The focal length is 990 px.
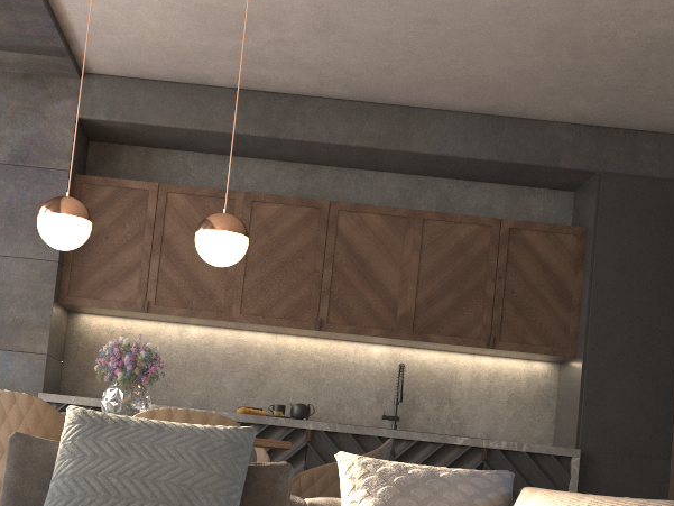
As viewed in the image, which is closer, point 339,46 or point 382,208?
point 339,46

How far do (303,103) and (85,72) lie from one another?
143cm

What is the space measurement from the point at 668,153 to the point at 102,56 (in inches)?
144

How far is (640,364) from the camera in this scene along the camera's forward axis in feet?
21.0

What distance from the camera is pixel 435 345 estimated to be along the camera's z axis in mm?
6577

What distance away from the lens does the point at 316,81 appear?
20.9 feet

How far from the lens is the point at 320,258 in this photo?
6.55 meters

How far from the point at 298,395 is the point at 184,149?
1.88 metres

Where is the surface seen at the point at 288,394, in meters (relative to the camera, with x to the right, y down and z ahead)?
(-0.33, 0.96, 6.70)

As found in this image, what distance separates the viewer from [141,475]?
2415 millimetres

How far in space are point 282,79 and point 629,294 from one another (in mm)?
2593

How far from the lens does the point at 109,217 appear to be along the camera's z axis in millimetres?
6506

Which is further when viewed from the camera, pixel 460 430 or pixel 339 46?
pixel 460 430

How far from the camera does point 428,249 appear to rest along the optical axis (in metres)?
6.62

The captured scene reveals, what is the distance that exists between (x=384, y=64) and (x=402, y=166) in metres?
1.03

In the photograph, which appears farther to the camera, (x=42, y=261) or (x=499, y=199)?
(x=499, y=199)

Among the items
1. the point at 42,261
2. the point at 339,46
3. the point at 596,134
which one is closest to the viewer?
the point at 339,46

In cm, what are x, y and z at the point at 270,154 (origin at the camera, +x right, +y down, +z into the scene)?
(-46, -66, 690)

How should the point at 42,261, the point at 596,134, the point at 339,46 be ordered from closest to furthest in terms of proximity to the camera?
the point at 339,46, the point at 42,261, the point at 596,134

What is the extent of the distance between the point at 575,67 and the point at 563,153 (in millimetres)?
892

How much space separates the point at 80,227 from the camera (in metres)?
4.29

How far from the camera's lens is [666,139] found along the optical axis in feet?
22.1

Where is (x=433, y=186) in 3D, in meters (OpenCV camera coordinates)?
(0.66, -0.45, 7.07)
